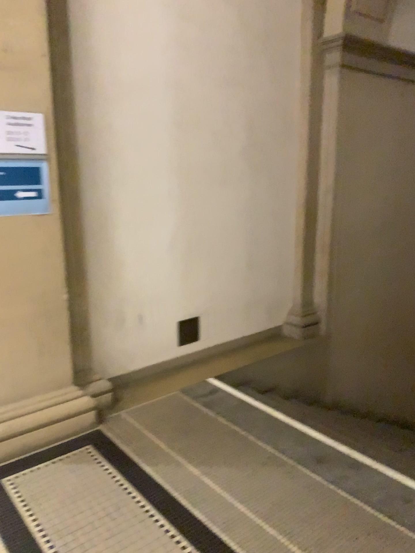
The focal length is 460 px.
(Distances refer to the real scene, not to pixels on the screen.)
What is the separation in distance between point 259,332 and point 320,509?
219cm

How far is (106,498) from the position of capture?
2199mm

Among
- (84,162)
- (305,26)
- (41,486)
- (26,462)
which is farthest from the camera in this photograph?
(305,26)

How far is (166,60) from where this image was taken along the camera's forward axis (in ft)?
10.4

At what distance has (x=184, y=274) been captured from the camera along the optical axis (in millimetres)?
3566

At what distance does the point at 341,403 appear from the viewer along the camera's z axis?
4.77 metres

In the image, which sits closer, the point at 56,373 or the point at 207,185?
the point at 56,373

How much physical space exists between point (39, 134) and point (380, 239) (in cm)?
337

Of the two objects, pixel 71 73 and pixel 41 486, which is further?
pixel 71 73

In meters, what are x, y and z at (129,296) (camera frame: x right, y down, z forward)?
(-0.56, 0.15, 3.29)

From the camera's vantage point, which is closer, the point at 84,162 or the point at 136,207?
the point at 84,162

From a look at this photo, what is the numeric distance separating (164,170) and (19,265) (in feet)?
4.21

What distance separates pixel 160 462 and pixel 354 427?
1957 millimetres

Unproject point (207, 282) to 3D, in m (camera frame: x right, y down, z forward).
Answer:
(-0.01, 0.07, 3.73)

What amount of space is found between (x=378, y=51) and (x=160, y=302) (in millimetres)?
2977

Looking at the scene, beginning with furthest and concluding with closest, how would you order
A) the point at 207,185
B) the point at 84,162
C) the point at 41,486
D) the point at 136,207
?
the point at 207,185
the point at 136,207
the point at 84,162
the point at 41,486

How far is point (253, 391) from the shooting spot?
3.74 m

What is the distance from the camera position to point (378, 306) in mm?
4777

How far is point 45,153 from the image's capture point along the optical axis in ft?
8.21

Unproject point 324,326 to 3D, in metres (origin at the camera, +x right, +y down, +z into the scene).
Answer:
(1.09, 0.48, 4.38)

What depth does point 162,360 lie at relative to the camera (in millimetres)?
3574

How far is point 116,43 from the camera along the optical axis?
2914mm

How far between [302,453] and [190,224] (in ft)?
5.93
